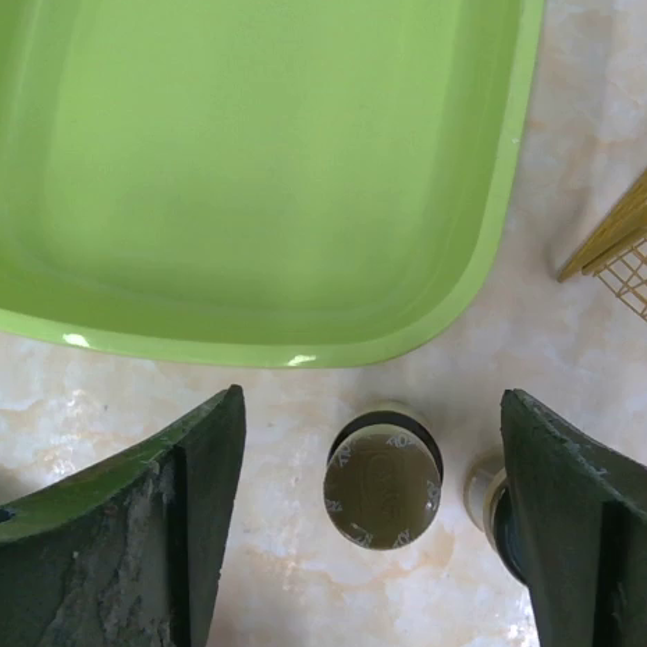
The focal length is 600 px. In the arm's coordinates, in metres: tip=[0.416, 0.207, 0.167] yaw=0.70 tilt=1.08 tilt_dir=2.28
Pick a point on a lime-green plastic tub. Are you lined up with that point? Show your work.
Lime-green plastic tub: pixel (177, 170)
Going straight down, the gripper lands at: (383, 425)
Offset right in the image ≈ -0.108 m
Offset up in the image ≈ 0.130 m
Image right, in the arm's axes = (cos(yaw), sin(yaw)) = (cos(0.70), sin(0.70)) = (0.765, 0.644)
Image up, in the arm's axes = (-sin(yaw), cos(yaw)) = (-0.644, 0.765)
Move = offset right * image right + offset up * image up = -0.108 * (0.765, 0.644) + 0.130 * (-0.644, 0.765) = (-0.166, 0.030) m
Target = tip + move = (0.416, 0.207) + (-0.166, 0.030) = (0.250, 0.237) m
Distance to move = sqrt((-0.166)^2 + 0.030^2) = 0.169 m
Lined up (within 0.02 m)? 0.169 >= 0.02, so no
